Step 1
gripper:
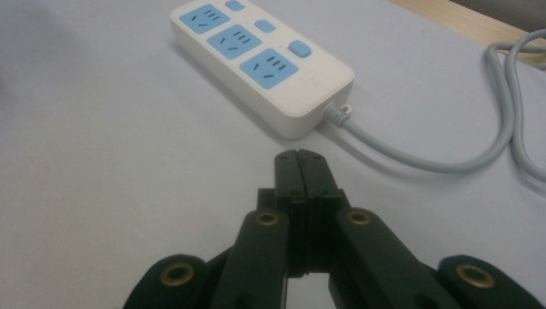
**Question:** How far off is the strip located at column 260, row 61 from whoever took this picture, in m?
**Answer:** 0.216

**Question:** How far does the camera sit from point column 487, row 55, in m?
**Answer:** 0.268

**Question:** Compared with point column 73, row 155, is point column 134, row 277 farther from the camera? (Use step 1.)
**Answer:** No

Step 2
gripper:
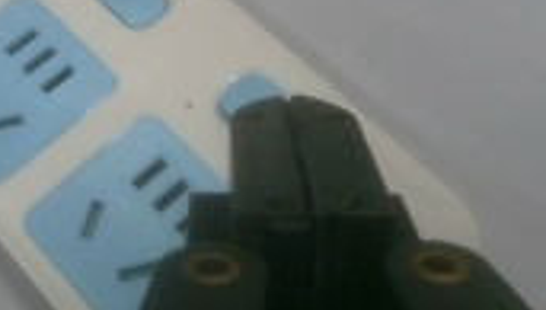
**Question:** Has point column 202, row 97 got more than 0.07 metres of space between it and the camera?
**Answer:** Yes

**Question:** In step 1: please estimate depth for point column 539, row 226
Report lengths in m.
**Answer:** 0.183

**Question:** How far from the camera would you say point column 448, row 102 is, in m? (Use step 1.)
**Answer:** 0.239

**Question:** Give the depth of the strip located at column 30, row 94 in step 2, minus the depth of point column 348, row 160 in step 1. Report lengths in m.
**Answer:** -0.063

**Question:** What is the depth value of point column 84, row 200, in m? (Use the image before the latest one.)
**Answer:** 0.185

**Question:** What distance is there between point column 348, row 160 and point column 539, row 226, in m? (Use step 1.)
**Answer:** 0.129

